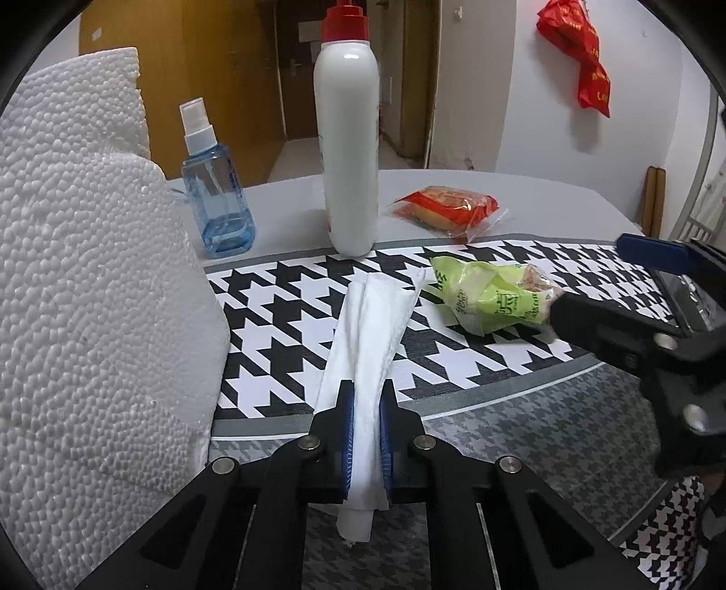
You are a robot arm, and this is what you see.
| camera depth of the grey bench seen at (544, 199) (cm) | 28 |
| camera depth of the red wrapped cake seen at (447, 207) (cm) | 20 |
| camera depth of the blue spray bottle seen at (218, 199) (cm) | 17 |
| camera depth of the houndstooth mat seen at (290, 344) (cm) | 15 |
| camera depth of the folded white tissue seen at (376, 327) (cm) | 14 |
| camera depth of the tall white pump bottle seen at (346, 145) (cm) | 13 |
